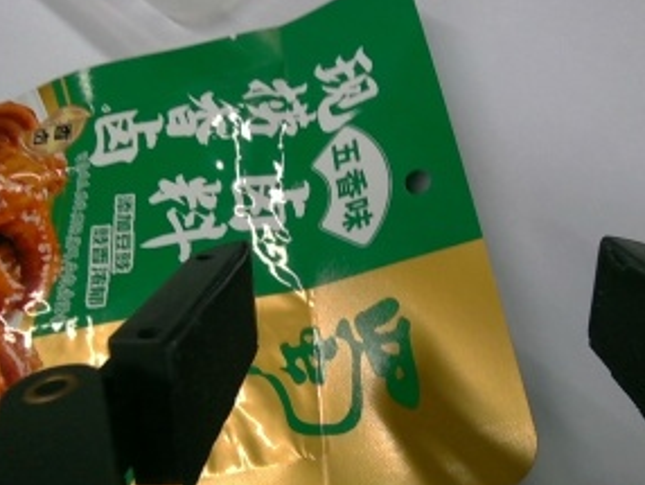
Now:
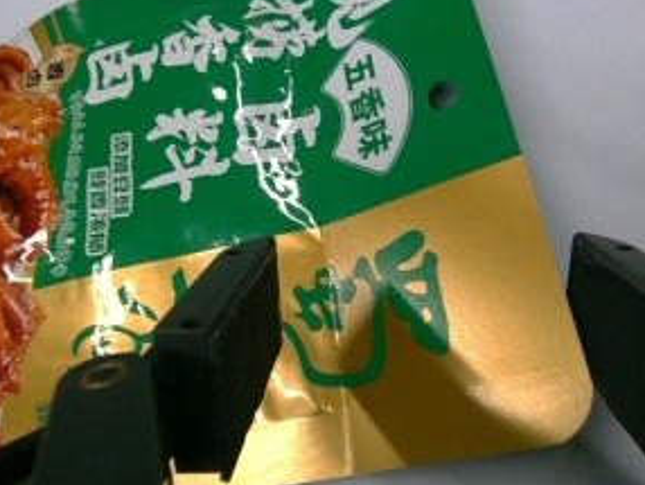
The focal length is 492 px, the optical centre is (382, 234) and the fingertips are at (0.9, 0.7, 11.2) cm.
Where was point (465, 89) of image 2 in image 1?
[437, 177]
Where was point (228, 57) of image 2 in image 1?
[228, 132]
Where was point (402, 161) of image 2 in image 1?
[381, 236]
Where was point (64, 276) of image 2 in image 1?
[62, 326]
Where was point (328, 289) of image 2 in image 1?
[312, 347]
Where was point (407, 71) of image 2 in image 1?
[387, 157]
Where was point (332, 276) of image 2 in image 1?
[316, 335]
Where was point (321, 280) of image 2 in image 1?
[306, 338]
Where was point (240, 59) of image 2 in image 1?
[239, 135]
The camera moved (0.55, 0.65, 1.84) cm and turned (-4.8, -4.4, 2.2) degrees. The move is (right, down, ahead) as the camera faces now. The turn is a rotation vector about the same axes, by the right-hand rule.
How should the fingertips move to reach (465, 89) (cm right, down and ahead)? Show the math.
Same point in image 1: (437, 177)
Lens distortion: small
Corrected for the turn = (437, 177) rotated by (4.8, 4.4, -2.2) degrees = (474, 131)
Shift in y = 131 - 89 = 42 px
Pixels from centre = 131 - 234 = -103 px
Depth = (focal length * move down - pixels from centre * move ahead) / shift = (492 * 0.65 - (-103) * 1.84) / 42 = (319.8 - (-189.52)) / 42 = 509.32 / 42 = 12.1 cm
Right of the camera = (x - centre x) * depth / focal length = (465 - 382) * 12.1 / 492 = 2.0 cm
Down from the camera = (y - centre y) * depth / focal length = (89 - 234) * 12.1 / 492 = -3.6 cm
Offset = (right, down, depth) - fingertips = (2.0, -3.6, 12.1) - (0.9, 0.7, 11.2) = (1.1, -4.3, 0.9) cm
Is that point where the fingertips would close? no
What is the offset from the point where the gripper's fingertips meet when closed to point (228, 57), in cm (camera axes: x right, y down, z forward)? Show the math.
Same point in image 1: (228, 132)
Lens distortion: small
Corrected for the turn = (228, 132) rotated by (4.8, 4.4, -2.2) degrees = (261, 96)
Shift in y = 96 - 57 = 39 px
Pixels from centre = 96 - 234 = -138 px
Depth = (focal length * move down - pixels from centre * move ahead) / shift = (492 * 0.65 - (-138) * 1.84) / 39 = (319.8 - (-253.92)) / 39 = 573.72 / 39 = 14.7 cm
Right of the camera = (x - centre x) * depth / focal length = (228 - 382) * 14.7 / 492 = -4.6 cm
Down from the camera = (y - centre y) * depth / focal length = (57 - 234) * 14.7 / 492 = -5.3 cm
Offset = (right, down, depth) - fingertips = (-4.6, -5.3, 14.7) - (0.9, 0.7, 11.2) = (-5.5, -6.0, 3.5) cm
Is that point where the fingertips would close? no
